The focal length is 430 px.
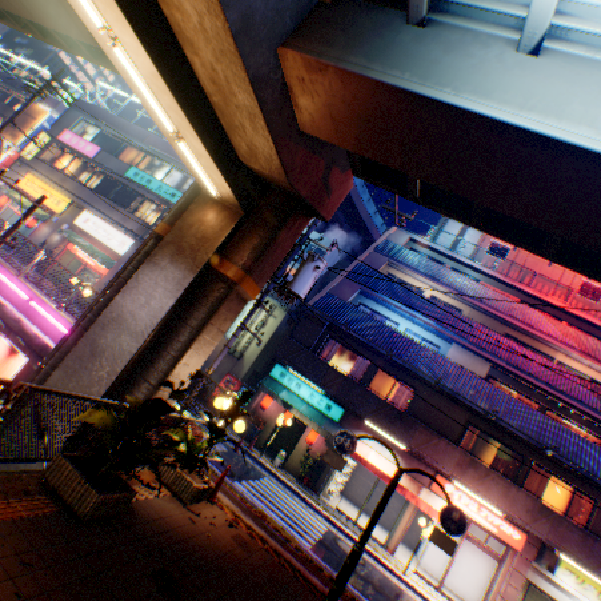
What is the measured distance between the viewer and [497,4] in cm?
562

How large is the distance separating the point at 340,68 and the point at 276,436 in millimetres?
23160

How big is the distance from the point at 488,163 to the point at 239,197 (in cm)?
613

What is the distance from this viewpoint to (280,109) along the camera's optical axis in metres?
7.65

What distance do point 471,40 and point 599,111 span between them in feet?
6.93

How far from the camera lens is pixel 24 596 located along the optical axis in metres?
4.84

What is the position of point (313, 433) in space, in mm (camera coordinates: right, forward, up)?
(666, 22188, -6480)

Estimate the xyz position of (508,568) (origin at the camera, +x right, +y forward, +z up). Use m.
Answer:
(8.67, 19.16, -10.99)

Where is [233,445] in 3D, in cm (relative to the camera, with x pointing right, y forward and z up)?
(-307, 2064, -655)

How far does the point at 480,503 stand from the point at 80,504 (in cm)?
1818

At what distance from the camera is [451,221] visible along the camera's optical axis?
3027cm

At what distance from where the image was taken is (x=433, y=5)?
624 cm

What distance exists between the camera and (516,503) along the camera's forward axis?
18.7 metres

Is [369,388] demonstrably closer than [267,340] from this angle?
Yes

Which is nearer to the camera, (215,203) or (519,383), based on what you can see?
(215,203)

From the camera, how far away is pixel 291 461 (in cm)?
2269

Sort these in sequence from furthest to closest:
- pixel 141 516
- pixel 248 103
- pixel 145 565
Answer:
1. pixel 141 516
2. pixel 248 103
3. pixel 145 565

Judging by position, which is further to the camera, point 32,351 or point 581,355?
point 581,355

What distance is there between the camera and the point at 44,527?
602cm

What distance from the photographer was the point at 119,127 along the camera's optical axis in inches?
1276

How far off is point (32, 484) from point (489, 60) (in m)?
9.14

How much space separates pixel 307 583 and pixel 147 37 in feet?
37.2

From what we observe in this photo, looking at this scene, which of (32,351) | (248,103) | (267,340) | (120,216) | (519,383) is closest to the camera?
(248,103)
